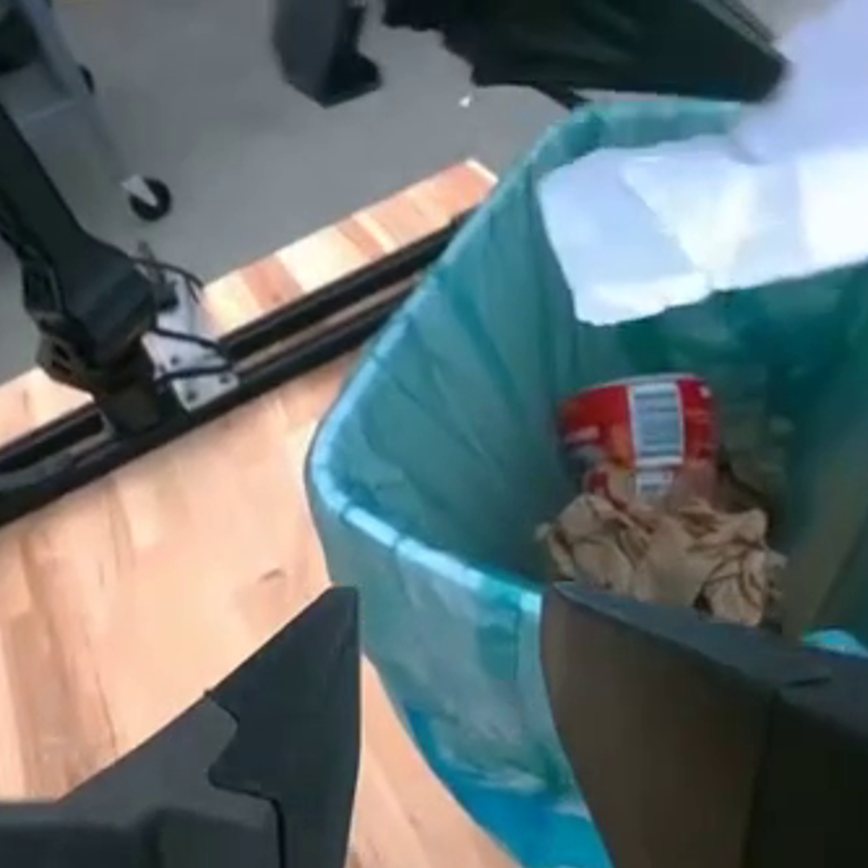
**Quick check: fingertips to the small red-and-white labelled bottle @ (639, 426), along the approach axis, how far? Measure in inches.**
9.2 in in the pointing direction.

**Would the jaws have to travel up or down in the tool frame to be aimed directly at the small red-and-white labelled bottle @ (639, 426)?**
It's down in the gripper's frame.

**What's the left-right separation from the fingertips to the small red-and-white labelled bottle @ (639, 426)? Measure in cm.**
About 10.0 cm to the right, I think.

